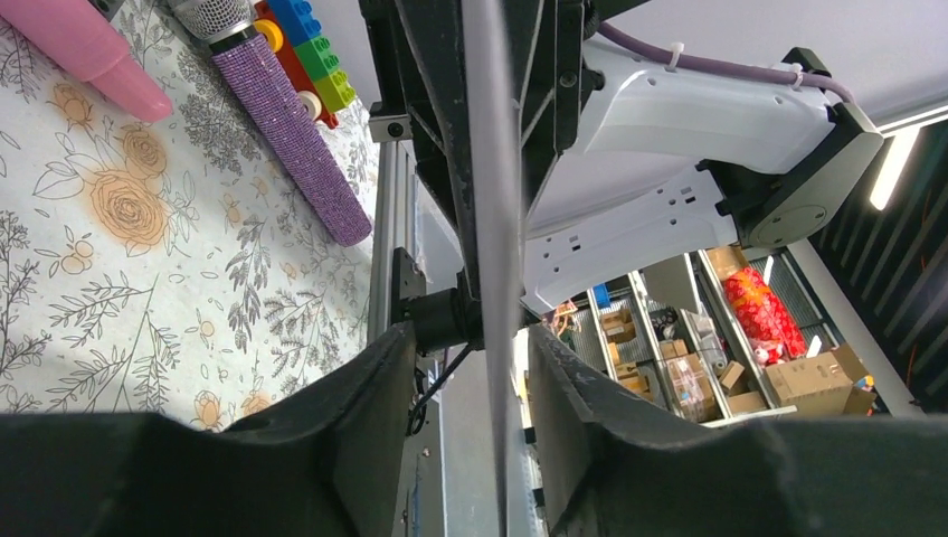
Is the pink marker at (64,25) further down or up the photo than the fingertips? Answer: In the photo, the pink marker at (64,25) appears further up.
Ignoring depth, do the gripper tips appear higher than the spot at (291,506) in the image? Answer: Yes.
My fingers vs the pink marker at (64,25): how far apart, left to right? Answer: 19.0 cm left to line up with the pink marker at (64,25).
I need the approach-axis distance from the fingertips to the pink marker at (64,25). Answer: The pink marker at (64,25): 15.0 cm.
